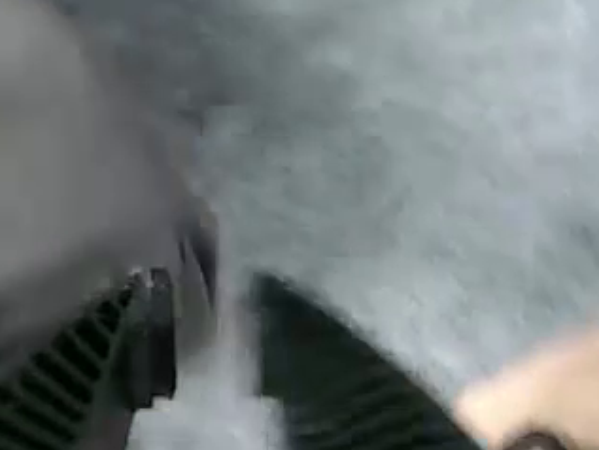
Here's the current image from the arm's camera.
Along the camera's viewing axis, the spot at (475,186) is 8.9 inches out.
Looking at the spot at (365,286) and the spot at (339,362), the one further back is the spot at (365,286).
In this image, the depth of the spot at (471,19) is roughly 8.4 inches.
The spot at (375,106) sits 8.5 inches from the camera.
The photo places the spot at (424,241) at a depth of 9.0 inches.
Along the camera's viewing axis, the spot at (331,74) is 8.4 inches out.
